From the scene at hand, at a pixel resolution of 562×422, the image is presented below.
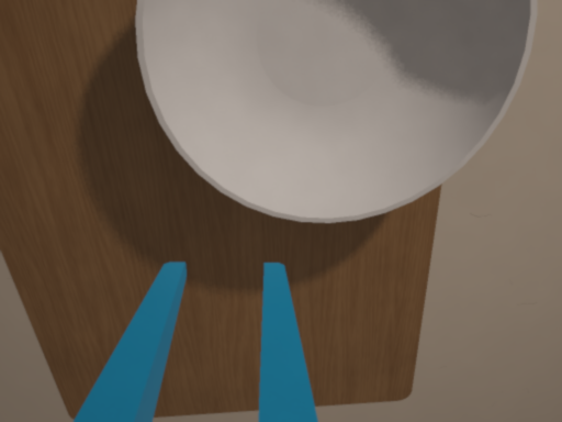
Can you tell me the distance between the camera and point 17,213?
29.7 cm

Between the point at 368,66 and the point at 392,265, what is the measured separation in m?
0.14

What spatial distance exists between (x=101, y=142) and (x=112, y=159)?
0.01 m

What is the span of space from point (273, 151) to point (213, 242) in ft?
0.27

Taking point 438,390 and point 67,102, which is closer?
point 67,102

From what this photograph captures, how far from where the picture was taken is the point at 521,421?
428mm

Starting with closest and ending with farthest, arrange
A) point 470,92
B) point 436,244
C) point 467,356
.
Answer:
point 470,92, point 436,244, point 467,356

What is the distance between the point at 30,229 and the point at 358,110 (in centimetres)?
22.0

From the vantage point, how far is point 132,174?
0.29 metres

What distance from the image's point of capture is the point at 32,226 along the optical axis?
0.30 m

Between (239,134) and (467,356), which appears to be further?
(467,356)

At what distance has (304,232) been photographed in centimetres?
31.5

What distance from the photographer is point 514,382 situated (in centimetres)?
40.1

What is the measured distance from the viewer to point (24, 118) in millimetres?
267

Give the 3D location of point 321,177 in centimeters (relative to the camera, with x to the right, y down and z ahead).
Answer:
(2.3, -1.9, 27.0)

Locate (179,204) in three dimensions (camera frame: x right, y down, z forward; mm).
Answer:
(-65, -4, 300)

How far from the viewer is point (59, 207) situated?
0.30m

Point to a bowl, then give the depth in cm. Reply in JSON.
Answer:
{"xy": [330, 95], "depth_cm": 26.5}
